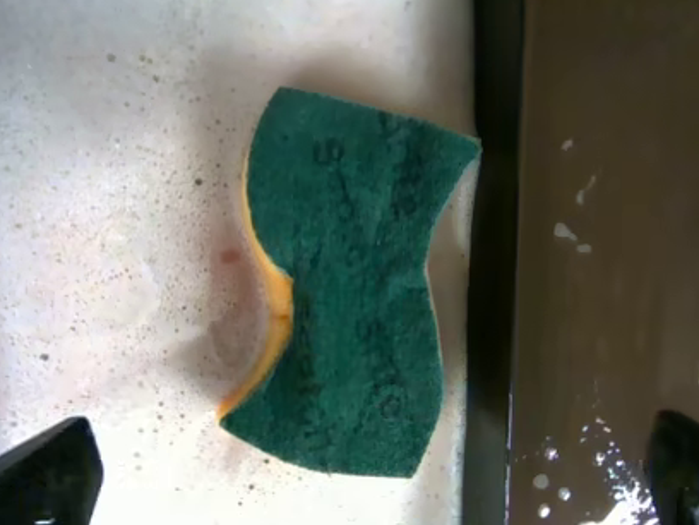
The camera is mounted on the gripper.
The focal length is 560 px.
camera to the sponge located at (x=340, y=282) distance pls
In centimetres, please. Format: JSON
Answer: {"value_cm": 17.5}
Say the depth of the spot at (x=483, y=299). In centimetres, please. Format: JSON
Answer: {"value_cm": 20.6}
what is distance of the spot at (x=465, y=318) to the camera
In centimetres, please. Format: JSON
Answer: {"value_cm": 20.7}
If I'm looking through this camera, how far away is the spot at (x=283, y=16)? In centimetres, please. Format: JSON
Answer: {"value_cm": 18.6}
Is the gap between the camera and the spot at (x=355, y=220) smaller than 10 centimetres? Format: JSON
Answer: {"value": false}
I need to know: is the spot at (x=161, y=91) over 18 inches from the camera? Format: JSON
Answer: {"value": false}
